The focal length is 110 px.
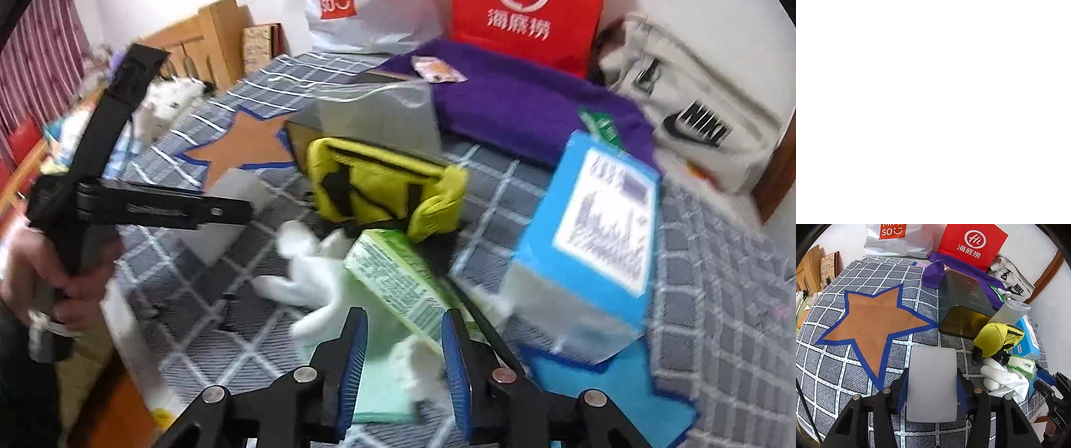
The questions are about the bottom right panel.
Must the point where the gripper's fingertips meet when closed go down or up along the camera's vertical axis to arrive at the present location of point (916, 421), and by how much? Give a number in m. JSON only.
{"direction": "down", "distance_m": 0.042}

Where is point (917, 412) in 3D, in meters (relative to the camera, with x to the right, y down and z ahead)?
(-0.015, 0.067, 0.088)

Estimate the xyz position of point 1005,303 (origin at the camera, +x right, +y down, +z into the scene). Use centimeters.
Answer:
(8.7, -4.7, 9.6)

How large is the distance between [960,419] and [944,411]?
0.047 metres

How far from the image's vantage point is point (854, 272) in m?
0.174

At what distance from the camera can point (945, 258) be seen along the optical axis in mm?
289

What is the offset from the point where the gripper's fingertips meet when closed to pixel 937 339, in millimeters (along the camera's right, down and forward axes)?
(9, -41, 26)

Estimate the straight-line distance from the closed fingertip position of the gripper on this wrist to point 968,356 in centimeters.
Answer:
6.6

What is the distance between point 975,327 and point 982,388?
0.313ft

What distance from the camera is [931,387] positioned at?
0.318 feet

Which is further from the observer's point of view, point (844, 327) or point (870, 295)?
point (870, 295)

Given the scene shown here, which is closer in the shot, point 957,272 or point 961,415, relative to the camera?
point 961,415

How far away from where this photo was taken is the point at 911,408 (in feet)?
0.291

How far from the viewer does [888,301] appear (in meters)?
0.160

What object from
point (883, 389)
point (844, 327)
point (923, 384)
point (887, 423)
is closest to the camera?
point (887, 423)

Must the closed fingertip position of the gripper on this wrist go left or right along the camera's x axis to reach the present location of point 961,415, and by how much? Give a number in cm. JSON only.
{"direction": "right", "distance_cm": 4.0}

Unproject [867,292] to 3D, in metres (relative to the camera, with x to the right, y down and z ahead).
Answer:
(-0.122, -0.097, 0.157)

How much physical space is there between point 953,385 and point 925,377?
30mm

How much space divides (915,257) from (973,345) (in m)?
0.346

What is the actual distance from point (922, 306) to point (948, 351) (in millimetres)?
98

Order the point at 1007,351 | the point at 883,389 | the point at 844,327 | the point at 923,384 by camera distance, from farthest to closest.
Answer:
the point at 1007,351 → the point at 844,327 → the point at 923,384 → the point at 883,389

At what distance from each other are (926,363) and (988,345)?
0.091m

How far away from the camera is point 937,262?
205 millimetres

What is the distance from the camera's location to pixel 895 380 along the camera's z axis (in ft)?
0.296

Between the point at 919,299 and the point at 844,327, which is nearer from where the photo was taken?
the point at 844,327

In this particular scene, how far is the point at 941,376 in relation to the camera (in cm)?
10.2

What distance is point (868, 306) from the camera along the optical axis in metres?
0.145
